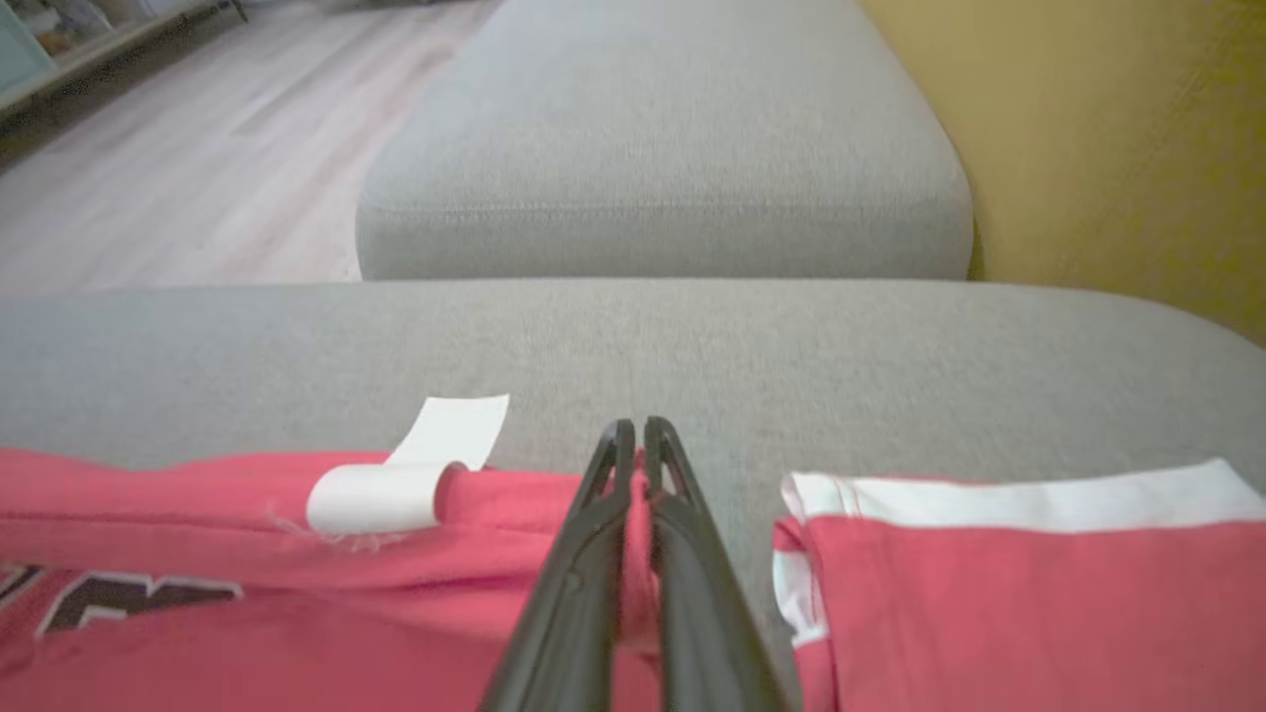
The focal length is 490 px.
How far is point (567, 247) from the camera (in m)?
0.401
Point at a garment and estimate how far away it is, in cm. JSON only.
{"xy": [1048, 594], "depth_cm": 12.1}
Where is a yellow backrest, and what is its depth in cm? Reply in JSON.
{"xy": [1096, 95], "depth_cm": 30.3}
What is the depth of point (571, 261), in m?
0.404
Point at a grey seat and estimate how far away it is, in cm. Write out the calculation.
Pixel: (644, 136)
Opposite edges: (392, 140), (947, 139)
Span in the image = √((947 − 392)² + (140 − 139)²) = 555 px
Physical span ≈ 49.9 cm
Depth = focal length × physical span / span in the image = 490 × 49.9 / 555 = 44.1 cm
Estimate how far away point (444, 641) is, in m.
0.134
